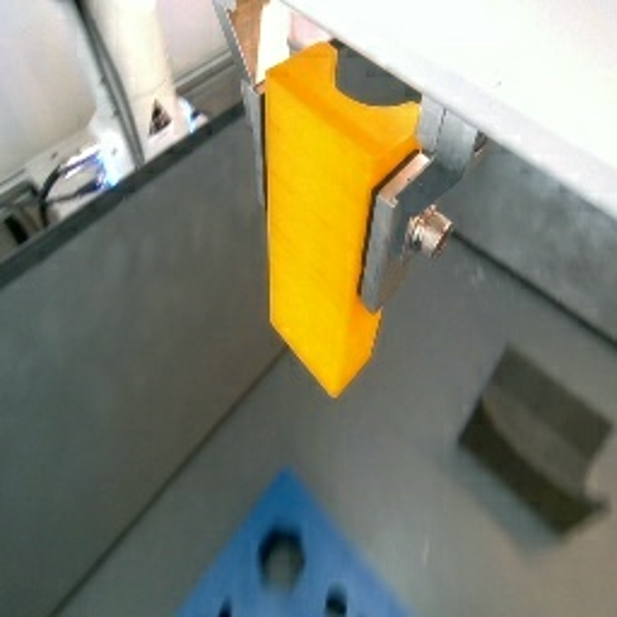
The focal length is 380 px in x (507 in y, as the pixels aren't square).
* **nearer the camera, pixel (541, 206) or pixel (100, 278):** pixel (100, 278)
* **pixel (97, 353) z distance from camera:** 0.368 m
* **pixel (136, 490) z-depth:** 0.388 m
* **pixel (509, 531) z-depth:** 0.382 m
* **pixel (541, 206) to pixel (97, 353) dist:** 0.573 m
